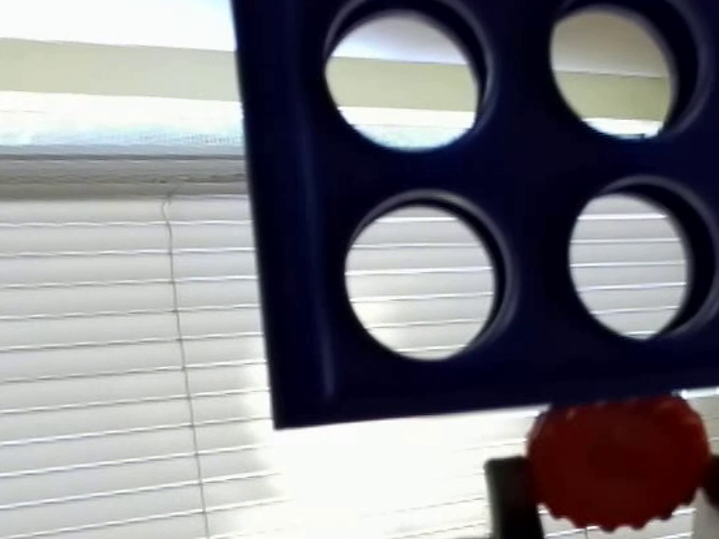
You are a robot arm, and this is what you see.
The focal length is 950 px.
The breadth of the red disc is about 0.8 in.
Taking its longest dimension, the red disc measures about 1.2 in.
